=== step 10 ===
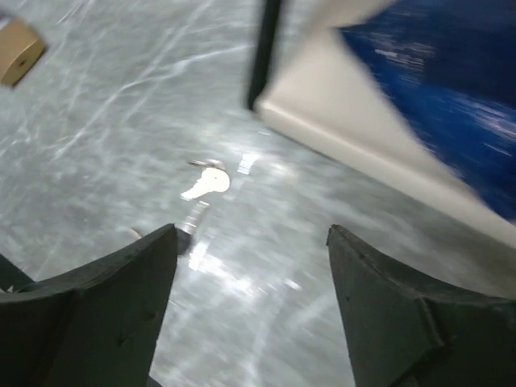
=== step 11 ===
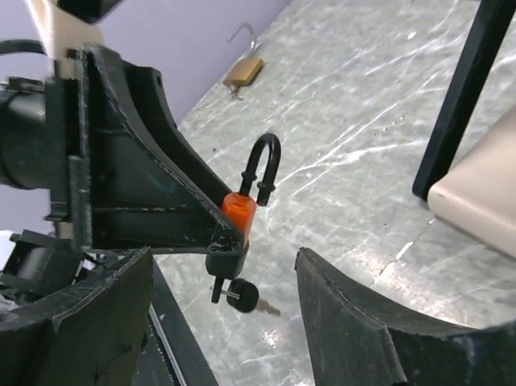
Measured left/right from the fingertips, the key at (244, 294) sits 1 centimetre to the right.
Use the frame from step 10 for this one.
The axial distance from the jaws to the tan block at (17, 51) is 26 centimetres.
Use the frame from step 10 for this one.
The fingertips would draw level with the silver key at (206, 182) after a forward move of 11 centimetres.
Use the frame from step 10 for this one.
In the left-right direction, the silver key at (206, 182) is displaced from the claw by 5 centimetres to the left.
